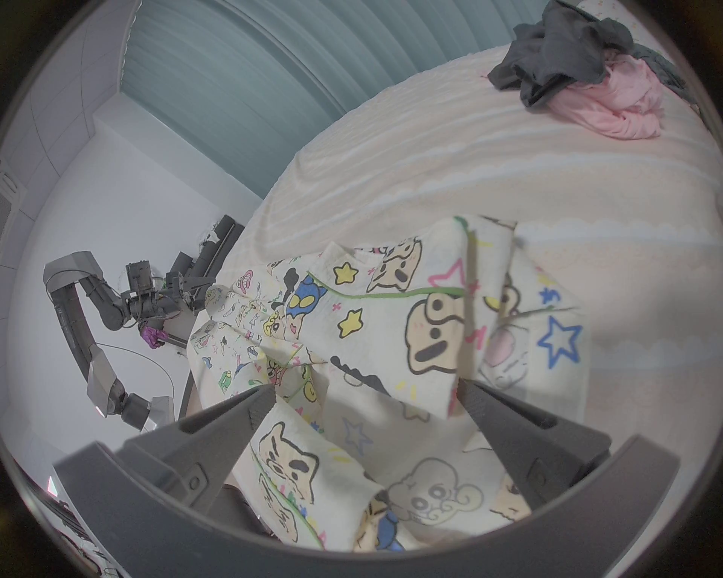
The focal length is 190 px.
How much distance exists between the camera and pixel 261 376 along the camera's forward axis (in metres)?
0.14

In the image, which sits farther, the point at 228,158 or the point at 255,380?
the point at 228,158

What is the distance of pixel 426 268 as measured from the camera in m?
0.10

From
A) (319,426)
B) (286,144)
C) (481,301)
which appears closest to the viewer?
(481,301)

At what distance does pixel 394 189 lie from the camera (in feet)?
0.71

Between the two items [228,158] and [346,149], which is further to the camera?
[228,158]

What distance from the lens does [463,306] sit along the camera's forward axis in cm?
8.1

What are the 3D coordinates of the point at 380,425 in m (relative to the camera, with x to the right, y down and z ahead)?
(0.012, 0.088, 0.110)

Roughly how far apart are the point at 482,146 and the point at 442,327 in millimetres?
212

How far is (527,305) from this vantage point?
0.255 feet

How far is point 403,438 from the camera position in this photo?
0.321 feet

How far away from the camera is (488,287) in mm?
86

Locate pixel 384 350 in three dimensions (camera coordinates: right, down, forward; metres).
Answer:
(0.012, 0.032, 0.098)

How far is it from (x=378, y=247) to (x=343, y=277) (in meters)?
0.05

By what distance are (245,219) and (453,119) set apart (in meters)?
2.53

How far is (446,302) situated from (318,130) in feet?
5.99

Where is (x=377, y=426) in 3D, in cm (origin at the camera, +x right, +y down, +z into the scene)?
(1.0, 8.9, 11.1)

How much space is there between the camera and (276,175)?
185.8 cm

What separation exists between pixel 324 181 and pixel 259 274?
0.828 ft

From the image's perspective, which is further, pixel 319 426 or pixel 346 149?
pixel 346 149

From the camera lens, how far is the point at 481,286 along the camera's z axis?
0.09m

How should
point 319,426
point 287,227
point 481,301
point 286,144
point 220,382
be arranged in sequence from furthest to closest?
point 286,144 > point 287,227 > point 220,382 > point 319,426 > point 481,301

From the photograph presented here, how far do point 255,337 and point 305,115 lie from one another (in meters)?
1.73
